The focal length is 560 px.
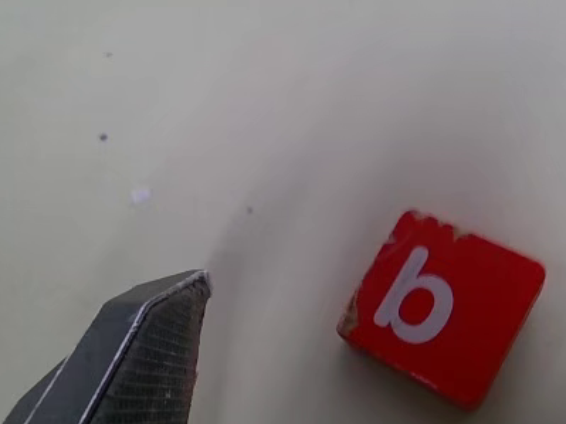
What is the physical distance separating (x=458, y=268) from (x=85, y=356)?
6.6 centimetres

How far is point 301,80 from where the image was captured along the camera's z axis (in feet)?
0.475

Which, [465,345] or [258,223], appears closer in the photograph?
[465,345]

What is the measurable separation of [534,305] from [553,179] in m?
0.028

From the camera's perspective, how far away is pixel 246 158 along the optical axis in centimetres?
13.7

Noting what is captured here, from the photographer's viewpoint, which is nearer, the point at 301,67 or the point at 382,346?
the point at 382,346

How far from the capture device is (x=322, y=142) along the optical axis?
13.3 cm

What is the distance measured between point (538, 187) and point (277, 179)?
0.057 m

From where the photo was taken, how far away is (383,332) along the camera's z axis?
9.9 cm

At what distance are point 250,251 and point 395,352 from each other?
41 mm

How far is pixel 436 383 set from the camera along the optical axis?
9.2cm

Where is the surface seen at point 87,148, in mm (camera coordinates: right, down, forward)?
(-51, -17, 151)

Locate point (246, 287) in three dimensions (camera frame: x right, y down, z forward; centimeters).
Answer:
(-0.8, 1.6, 11.9)

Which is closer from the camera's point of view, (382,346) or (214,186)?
(382,346)

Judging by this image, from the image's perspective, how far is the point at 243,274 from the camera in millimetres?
121

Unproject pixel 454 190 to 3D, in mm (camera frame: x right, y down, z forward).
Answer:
(36, -4, 118)

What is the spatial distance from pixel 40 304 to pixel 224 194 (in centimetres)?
4.9

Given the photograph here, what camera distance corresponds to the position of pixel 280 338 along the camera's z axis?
11.1 cm

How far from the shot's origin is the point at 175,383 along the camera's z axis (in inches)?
3.15

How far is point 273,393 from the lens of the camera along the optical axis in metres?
0.106

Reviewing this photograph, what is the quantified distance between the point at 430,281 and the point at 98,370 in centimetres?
6.1
